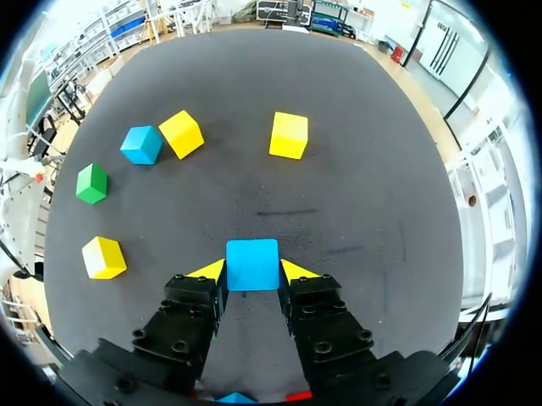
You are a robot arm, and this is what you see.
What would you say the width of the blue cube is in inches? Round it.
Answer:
1 inch
